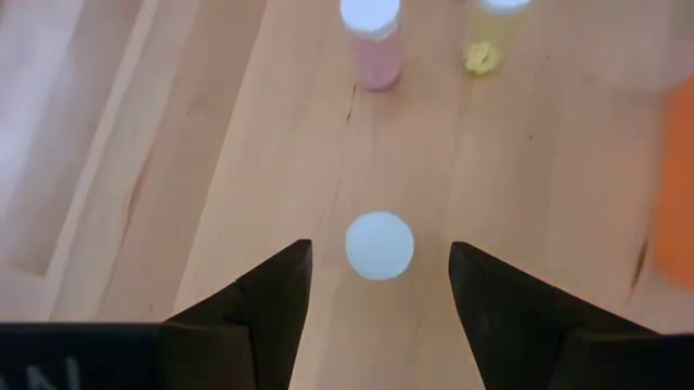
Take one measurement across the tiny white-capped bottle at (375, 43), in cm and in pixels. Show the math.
True size ≈ 2.3 cm
Endpoints: (352, 45), (399, 43)
Apparent size = sqrt((399 - 352)^2 + (45 - 43)^2) = 47 px
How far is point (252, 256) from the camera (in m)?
0.207
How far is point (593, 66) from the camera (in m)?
0.196
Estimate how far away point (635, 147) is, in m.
0.186
